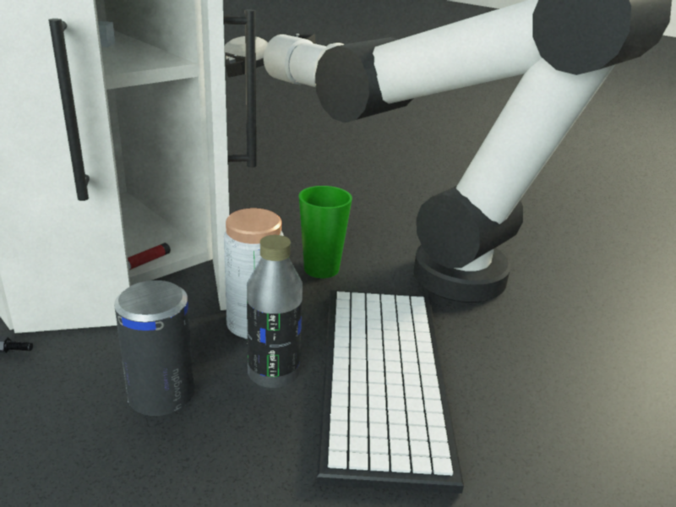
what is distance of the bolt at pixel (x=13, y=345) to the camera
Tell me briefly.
683 millimetres, roughly.

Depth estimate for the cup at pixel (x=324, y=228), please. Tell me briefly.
Somewhere near 812 millimetres.

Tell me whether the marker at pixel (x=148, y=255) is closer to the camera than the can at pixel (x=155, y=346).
No

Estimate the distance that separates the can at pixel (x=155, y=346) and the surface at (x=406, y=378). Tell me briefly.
About 260 millimetres, straight-line.

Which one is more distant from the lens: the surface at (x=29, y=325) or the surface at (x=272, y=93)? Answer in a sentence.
It's the surface at (x=272, y=93).

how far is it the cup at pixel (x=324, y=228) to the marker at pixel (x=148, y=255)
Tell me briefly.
Straight line: 237 millimetres.

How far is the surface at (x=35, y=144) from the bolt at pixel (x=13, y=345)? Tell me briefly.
Somewhere around 225 millimetres.

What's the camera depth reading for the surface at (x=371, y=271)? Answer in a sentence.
It's roughly 882 millimetres from the lens.

